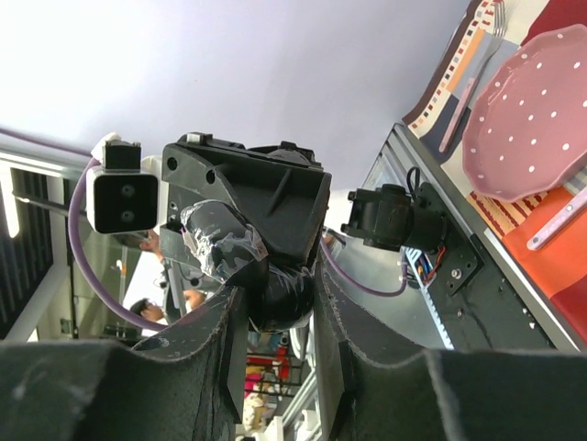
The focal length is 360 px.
Q1. which is nearer, the pink dotted plate located at (537, 118) or the spot at pixel (586, 103)
A1. The spot at pixel (586, 103).

Q2. Which one's nearer, the case located at (284, 299) or the spot at pixel (127, 63)?
A2. The case located at (284, 299).

Q3. What's the camera's distance to the spot at pixel (143, 191)? (Unit: inches)
A3. 9.5 in.

Q4. how far apart the pink dotted plate located at (537, 118) and the case located at (284, 299)
(Unit: inches)
A4. 16.6 in.

